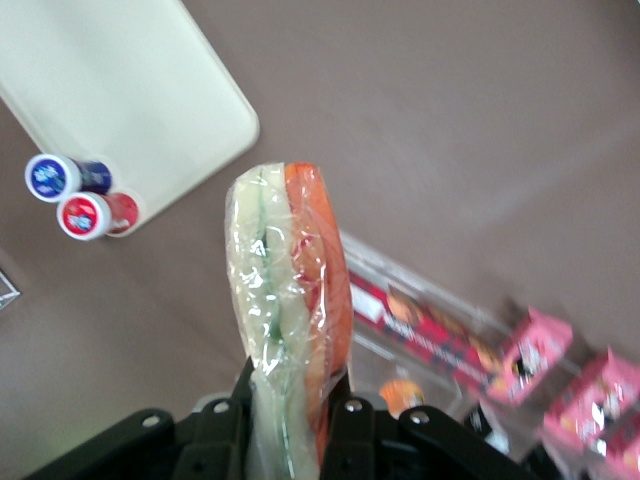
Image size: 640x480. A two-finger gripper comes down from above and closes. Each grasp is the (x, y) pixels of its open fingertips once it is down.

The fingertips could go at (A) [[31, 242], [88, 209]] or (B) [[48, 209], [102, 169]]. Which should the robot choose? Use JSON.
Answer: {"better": "B", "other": "finger_hits_object"}

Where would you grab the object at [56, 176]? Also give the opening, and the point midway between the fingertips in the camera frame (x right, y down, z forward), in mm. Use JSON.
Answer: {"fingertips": [[50, 203], [111, 185]], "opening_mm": 84, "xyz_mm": [-299, -56, 468]}

